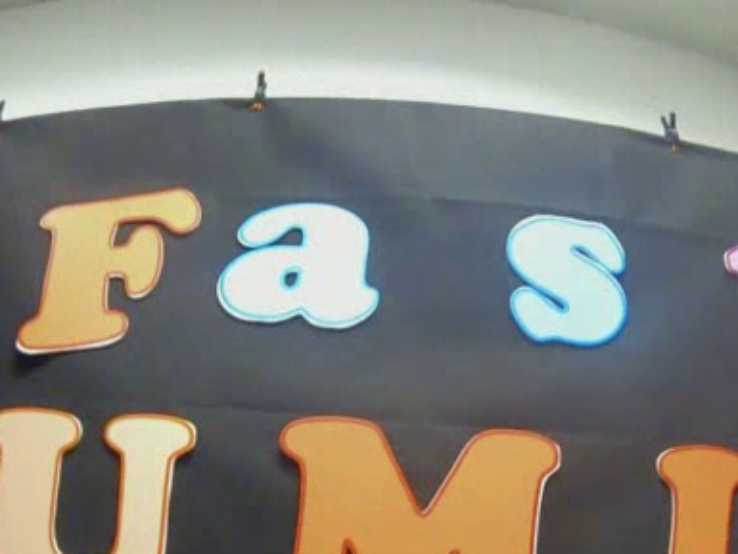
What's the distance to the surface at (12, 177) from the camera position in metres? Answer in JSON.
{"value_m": 1.19}
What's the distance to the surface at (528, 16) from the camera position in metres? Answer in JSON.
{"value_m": 2.53}
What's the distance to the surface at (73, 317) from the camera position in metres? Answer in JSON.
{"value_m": 0.92}
